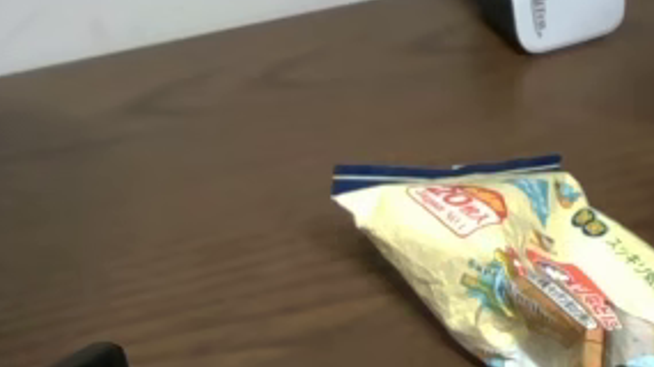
point (336, 72) range from camera	52 centimeters
camera range to point (508, 198)	29 centimeters
point (517, 65) distance to camera	49 centimeters
point (230, 26) vs point (538, 24) nearer camera	point (538, 24)
